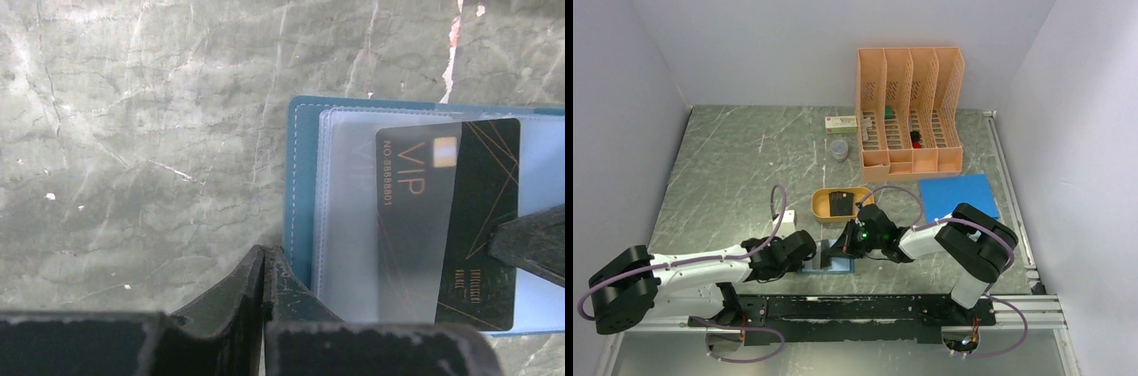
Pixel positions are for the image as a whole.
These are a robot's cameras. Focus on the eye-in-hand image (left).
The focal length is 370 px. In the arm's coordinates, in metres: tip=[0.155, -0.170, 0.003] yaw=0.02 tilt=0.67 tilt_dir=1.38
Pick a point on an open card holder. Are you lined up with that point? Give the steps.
Open card holder: at (300, 190)
Where the gripper would land if lowered vertically: (264, 250)
Error right in the image ≈ 0.013 m
Error up in the image ≈ 0.025 m
Image right, in the arm's axes = (cos(yaw), sin(yaw)) = (cos(0.02), sin(0.02)) = (1.000, 0.020)
Image up, in the arm's axes = (-sin(yaw), cos(yaw)) = (-0.020, 1.000)
Move = error right × image right + error up × image up = 0.013 × (1.000, 0.020) + 0.025 × (-0.020, 1.000) = (0.012, 0.025) m
Goal = tip + move = (0.155, -0.170) + (0.012, 0.025) = (0.167, -0.145) m
Length of the move = √(0.012² + 0.025²) = 0.028 m
Lined up (within 0.02 m)? 0.028 ≥ 0.02, so no
